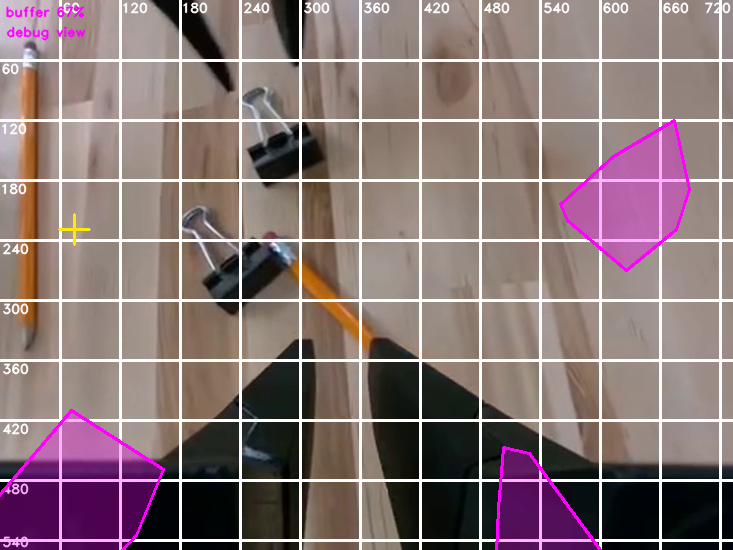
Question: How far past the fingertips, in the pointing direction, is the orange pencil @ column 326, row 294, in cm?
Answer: Counting only the direction the gripper points, the orange pencil @ column 326, row 294 is ahead of the jaw tips by 10.8 cm.

